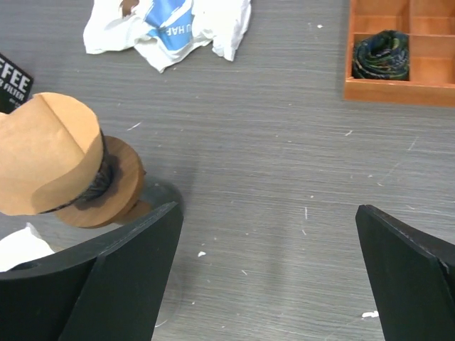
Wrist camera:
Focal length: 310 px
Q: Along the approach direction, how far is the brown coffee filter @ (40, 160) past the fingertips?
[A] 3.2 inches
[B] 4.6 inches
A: [A] 3.2 inches
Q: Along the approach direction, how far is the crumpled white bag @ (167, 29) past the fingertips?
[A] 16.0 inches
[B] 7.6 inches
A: [A] 16.0 inches
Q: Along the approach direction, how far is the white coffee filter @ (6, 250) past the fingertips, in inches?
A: 0.5 inches
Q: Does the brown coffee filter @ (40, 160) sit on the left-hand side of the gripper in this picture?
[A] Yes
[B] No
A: [A] Yes
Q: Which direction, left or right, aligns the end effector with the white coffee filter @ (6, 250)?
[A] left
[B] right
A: [A] left
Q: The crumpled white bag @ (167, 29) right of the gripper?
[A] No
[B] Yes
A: [A] No
